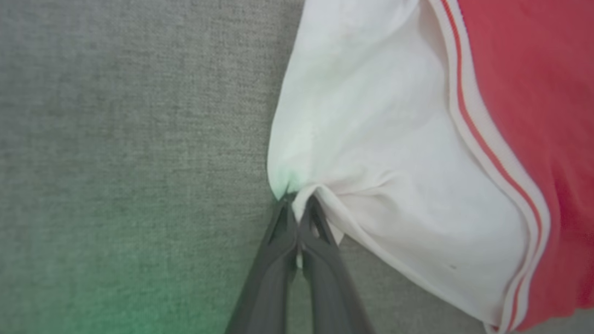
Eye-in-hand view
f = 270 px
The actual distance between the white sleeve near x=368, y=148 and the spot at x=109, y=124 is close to 106 millimeters.
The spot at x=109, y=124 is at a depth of 93 millimeters.
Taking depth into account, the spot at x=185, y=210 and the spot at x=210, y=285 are 29 millimeters apart.
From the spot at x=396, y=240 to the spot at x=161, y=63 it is 113 millimeters.
